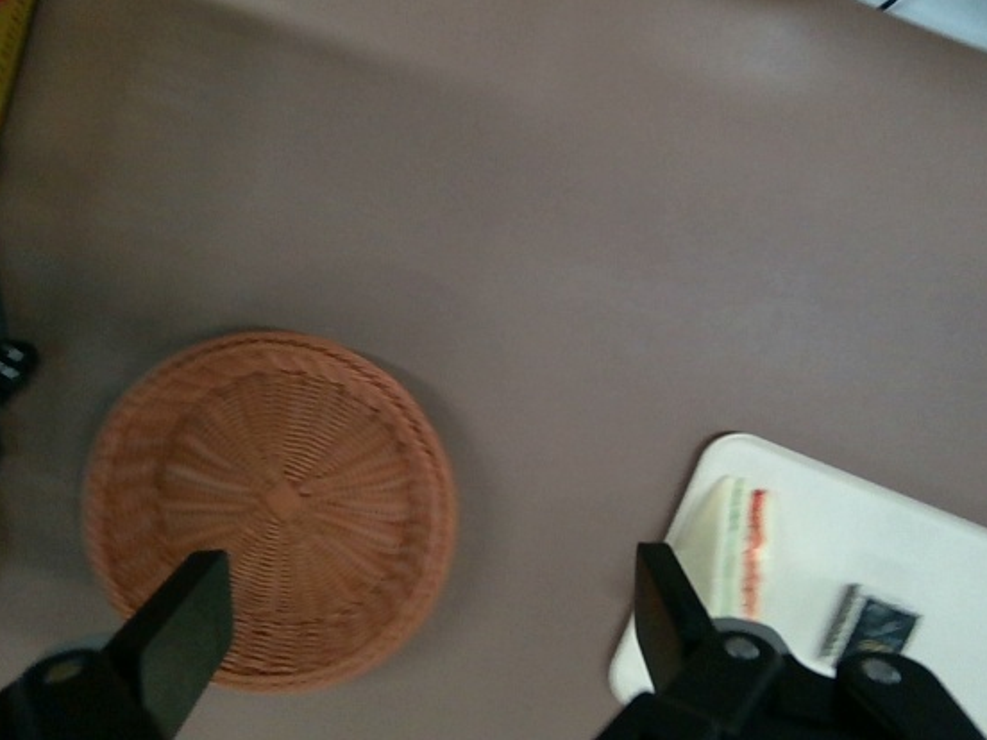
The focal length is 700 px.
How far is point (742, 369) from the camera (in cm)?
60.6
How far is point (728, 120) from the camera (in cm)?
59.2
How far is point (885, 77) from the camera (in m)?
0.594
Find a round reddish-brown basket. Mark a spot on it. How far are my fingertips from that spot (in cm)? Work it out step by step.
Where the fingertips would meet: at (477, 542), depth ≈ 16.3 cm
Round reddish-brown basket: at (270, 449), depth ≈ 58.4 cm
Forward = object depth - fingertip depth = 58.4 - 16.3 = 42.1 cm
Right of the fingertips ≈ -20.6 cm
Down from the fingertips ≈ 5.7 cm
Straight-line distance = √(forward² + right² + down²) = √(42.1² + (-20.6)² + 5.7²) = 47.2 cm
